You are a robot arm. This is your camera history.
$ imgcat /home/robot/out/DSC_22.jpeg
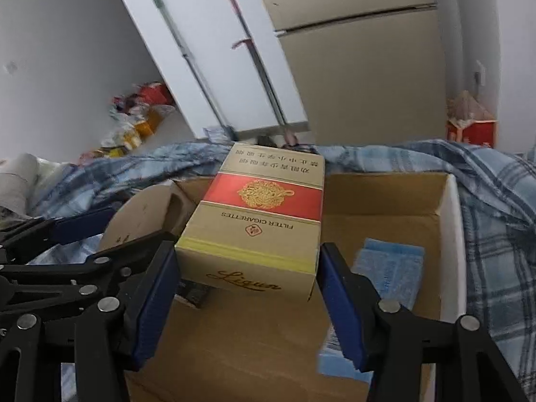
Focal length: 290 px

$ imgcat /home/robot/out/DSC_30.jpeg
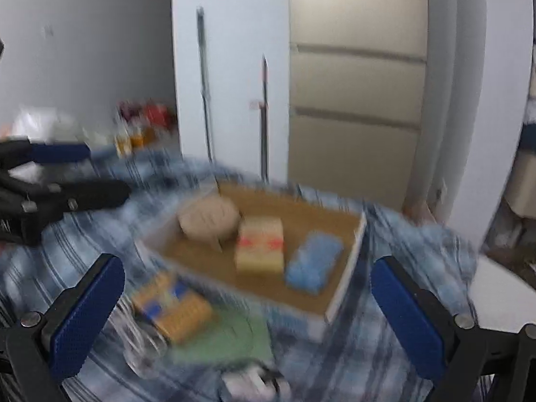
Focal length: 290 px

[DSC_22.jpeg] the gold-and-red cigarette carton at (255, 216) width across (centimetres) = 6
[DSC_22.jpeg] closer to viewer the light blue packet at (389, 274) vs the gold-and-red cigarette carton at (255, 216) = gold-and-red cigarette carton
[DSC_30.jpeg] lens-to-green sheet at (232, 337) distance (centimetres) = 26
